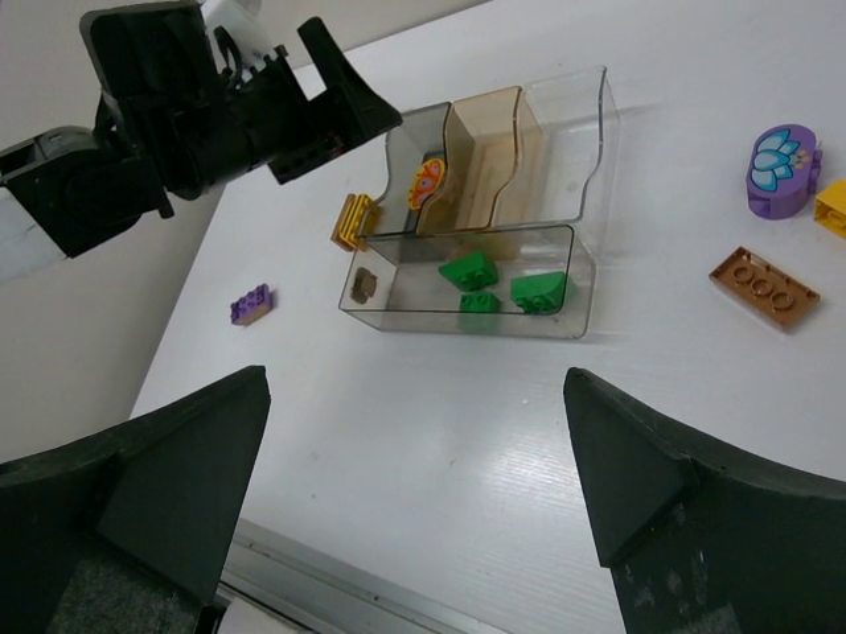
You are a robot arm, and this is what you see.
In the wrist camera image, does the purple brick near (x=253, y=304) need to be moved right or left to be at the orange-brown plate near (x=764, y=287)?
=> right
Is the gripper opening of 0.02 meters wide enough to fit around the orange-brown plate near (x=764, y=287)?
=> No
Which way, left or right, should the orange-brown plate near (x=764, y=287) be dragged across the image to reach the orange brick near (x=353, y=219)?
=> left
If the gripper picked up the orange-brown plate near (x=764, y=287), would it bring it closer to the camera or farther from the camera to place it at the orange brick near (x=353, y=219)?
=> farther
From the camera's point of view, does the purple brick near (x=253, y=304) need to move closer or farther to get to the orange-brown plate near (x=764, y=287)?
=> closer
